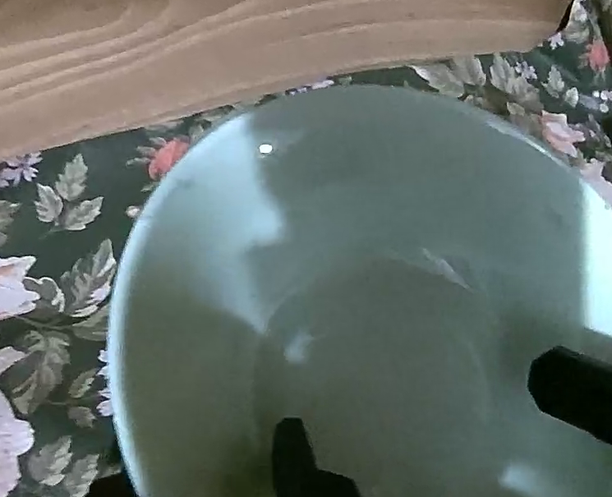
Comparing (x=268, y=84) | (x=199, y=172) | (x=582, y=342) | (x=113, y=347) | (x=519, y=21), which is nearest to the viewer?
(x=113, y=347)

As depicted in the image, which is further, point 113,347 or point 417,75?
point 417,75

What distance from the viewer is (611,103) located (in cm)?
26.1

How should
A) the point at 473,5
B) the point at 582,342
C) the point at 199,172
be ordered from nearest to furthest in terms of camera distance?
the point at 199,172, the point at 582,342, the point at 473,5

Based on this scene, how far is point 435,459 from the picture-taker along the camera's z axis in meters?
0.13

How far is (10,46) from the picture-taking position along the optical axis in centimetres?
14.2

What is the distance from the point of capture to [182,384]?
0.343 ft

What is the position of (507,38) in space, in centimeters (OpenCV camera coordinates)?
(12.3, -12.6, 26.6)

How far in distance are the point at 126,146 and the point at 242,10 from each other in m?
0.07

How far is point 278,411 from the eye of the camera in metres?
0.13

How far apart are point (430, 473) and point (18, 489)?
11.4cm

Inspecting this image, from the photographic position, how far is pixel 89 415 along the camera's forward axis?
0.402ft

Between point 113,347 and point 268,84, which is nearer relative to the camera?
point 113,347

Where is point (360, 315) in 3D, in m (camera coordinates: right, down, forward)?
(0.017, 0.020, 0.151)

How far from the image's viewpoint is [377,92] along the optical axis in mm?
137

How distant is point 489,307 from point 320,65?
13.2 centimetres

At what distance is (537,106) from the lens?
0.26 m

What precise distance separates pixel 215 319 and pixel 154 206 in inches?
1.37

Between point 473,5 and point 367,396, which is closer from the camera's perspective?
point 367,396

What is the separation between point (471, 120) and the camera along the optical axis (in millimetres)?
142

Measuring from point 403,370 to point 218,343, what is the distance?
5.7cm

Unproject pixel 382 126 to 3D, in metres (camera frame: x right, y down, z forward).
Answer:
(0.022, -0.035, 0.141)
